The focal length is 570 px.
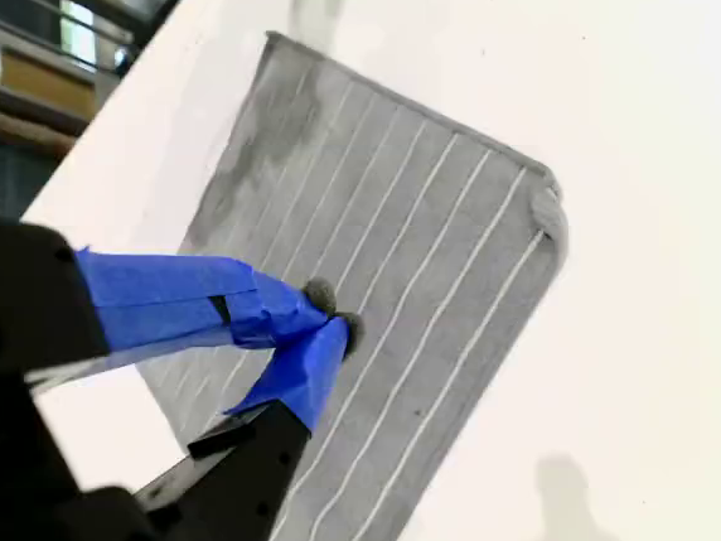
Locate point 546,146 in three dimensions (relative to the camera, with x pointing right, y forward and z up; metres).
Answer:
(0.083, 0.253, 0.055)

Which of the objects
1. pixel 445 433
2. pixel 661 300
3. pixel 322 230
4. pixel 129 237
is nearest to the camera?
pixel 661 300

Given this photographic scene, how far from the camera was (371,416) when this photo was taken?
1.016 feet

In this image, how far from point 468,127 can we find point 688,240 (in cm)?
11.4

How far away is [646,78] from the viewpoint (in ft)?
0.738

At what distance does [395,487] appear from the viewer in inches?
11.55

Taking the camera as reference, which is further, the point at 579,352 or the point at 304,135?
the point at 304,135

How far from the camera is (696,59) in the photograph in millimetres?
213

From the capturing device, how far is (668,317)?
0.219m

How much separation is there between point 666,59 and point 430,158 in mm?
115

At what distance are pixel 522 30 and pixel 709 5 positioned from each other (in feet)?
0.257

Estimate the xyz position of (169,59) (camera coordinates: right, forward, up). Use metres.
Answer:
(-0.163, 0.495, 0.181)

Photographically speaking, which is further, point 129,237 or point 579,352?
point 129,237

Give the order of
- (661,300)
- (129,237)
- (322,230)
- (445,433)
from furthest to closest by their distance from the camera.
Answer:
(129,237)
(322,230)
(445,433)
(661,300)

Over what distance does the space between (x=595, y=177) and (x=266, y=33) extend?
0.266 meters

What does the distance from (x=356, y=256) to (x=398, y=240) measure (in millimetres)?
31

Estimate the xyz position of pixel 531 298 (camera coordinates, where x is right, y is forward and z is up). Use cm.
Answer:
(7.7, 25.6, -1.3)

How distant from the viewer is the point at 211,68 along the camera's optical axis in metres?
0.447

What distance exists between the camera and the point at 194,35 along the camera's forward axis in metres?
0.469

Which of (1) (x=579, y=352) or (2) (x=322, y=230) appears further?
(2) (x=322, y=230)

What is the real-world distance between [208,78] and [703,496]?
0.416m

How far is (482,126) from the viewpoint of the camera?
275 mm

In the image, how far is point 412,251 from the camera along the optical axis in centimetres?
29.9
